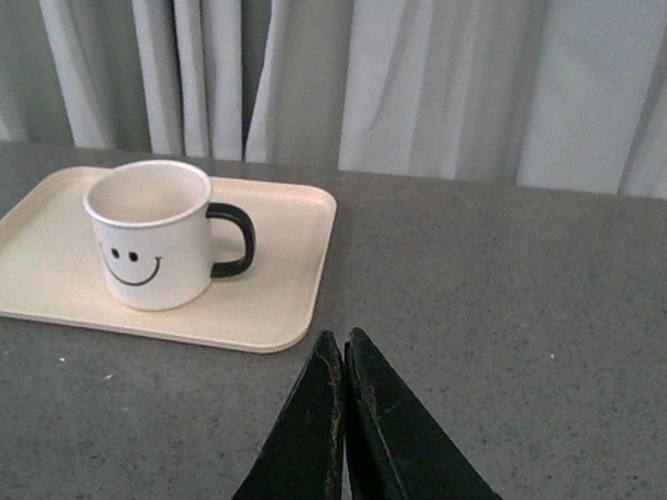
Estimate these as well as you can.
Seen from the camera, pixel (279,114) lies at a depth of 0.64 m.
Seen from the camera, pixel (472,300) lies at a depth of 0.49 m.
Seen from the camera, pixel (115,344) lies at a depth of 0.43 m.
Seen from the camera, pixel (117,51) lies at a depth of 0.64 m.
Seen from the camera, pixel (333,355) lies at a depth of 0.09 m.
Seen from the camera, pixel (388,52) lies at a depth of 0.56 m.
